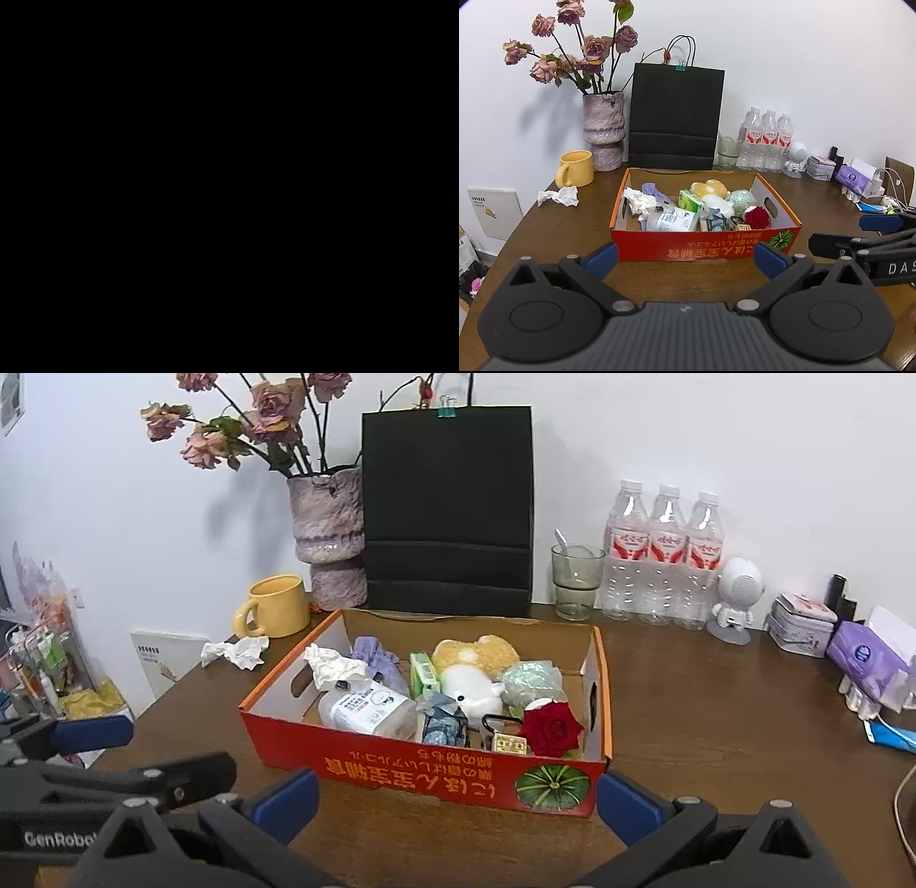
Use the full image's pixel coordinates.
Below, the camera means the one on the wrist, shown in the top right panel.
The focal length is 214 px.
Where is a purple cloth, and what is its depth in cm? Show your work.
Location: (656, 193)
Opposite edges: (642, 183), (674, 203)
Size in pixels = √((674 − 642)² + (203 − 183)²) = 38 px
Physical size ≈ 8.5 cm
Distance = focal length × physical size / size in pixels = 214 × 8.5 / 38 = 47.9 cm
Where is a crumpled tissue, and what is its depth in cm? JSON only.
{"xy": [639, 201], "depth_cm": 41.3}
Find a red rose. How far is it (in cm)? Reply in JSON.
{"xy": [757, 218], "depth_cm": 42.8}
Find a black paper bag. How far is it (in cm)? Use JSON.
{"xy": [676, 117], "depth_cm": 57.8}
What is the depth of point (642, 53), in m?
0.568
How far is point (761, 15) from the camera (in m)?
0.515
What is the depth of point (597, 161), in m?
0.618
